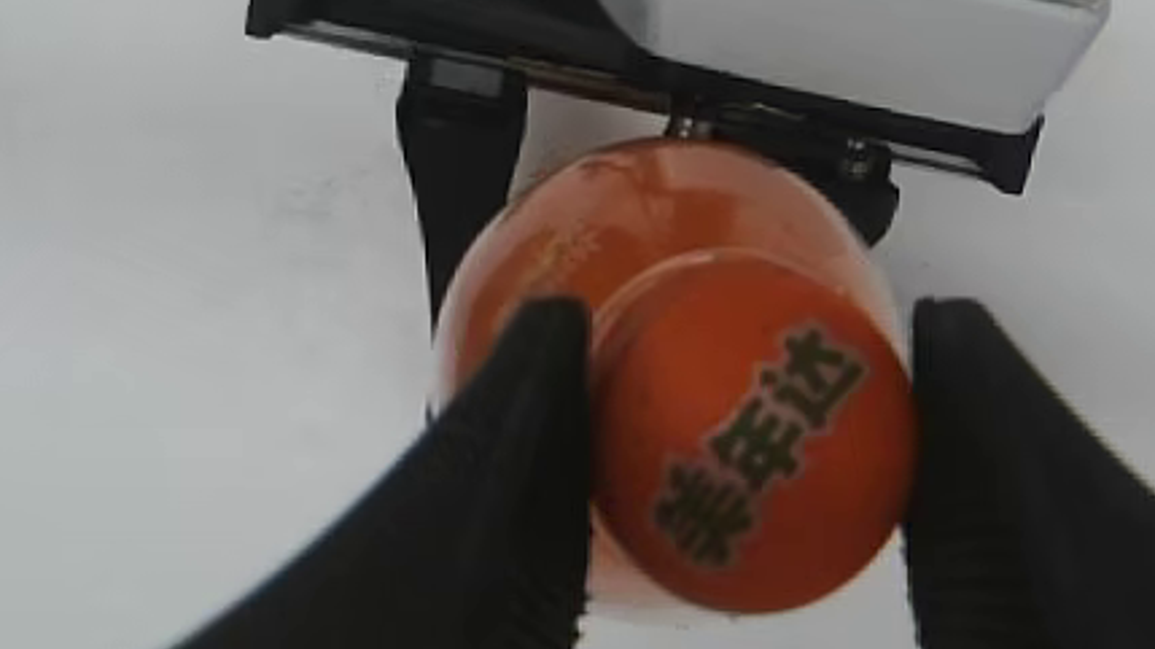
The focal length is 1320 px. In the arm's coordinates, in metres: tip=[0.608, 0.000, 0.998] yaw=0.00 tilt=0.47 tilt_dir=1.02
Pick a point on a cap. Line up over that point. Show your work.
Cap: pixel (760, 437)
Where the gripper would land: (754, 410)
Error right in the picture ≈ -0.003 m
Error up in the picture ≈ 0.001 m
Picture right, in the arm's axes = (cos(yaw), sin(yaw)) = (cos(0.00), sin(0.00)) = (1.000, 0.000)
Picture up, in the arm's axes = (-sin(yaw), cos(yaw)) = (0.000, 1.000)
Move = error right × picture right + error up × picture up = -0.003 × (1.000, 0.000) + 0.001 × (0.000, 1.000) = (-0.003, 0.001) m
Goal = tip + move = (0.608, 0.000) + (-0.003, 0.001) = (0.605, 0.001) m
Distance to move = √((-0.003)² + 0.001²) = 0.003 m
Lined up before moving (within 0.02 m)? 0.003 < 0.02, so yes
